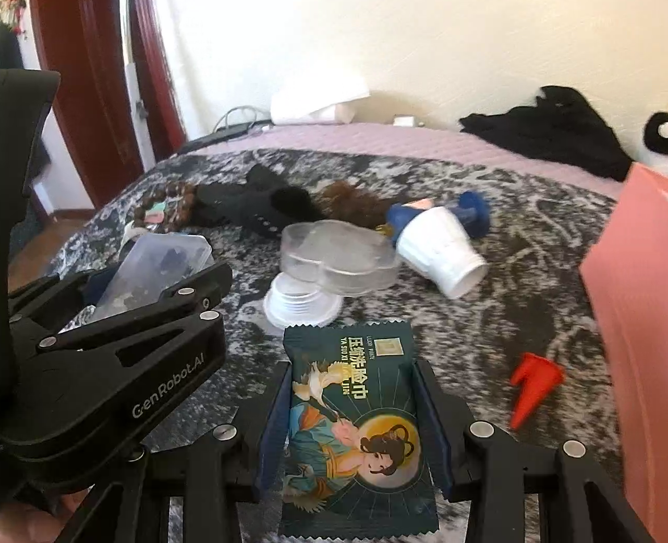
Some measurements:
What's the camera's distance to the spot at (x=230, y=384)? 21.2 cm
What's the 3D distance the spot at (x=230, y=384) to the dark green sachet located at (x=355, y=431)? 14.4 cm
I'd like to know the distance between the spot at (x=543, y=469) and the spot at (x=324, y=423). 7.1 cm
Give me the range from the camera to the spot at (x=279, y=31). 54.7 cm
